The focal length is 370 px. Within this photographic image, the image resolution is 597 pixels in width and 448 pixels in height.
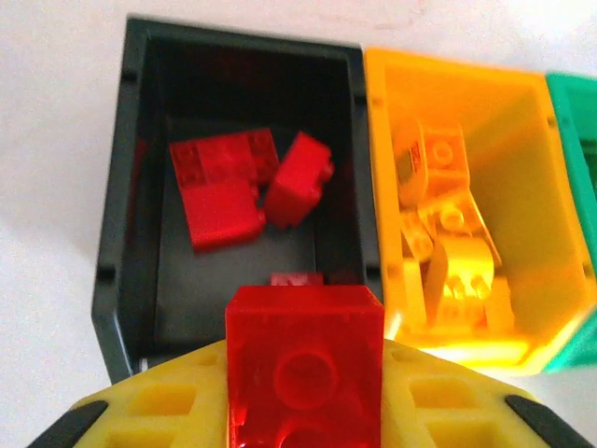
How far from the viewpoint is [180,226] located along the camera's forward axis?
0.749 feet

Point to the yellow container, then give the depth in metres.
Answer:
(378, 169), 0.180 metres

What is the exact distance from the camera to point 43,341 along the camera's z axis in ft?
0.655

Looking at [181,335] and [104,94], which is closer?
[181,335]

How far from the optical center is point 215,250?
22.9 centimetres

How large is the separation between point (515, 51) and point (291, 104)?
246 millimetres

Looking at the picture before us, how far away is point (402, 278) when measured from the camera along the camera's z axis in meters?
0.168

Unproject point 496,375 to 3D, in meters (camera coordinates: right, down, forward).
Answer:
(0.136, 0.105, 0.250)

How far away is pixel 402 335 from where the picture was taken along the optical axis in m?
0.204

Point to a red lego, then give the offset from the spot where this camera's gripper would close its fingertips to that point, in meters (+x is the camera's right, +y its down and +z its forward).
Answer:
(305,359), offset (0.000, -0.009, -0.025)

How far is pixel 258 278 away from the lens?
231 millimetres

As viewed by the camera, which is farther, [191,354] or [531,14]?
[531,14]

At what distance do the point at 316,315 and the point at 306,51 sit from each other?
0.162 m

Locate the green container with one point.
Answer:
(574, 120)

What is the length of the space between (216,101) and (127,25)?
0.066 m

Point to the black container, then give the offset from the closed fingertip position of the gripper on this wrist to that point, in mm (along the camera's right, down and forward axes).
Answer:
(120, 205), offset (-75, -42, 57)

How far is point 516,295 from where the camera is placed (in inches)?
9.04

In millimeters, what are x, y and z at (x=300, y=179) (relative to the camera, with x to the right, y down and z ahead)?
(1, -22, 186)

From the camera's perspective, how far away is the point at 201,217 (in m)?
0.202

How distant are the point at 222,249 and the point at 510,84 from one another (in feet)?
0.664

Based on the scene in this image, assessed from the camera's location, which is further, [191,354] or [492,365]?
[492,365]
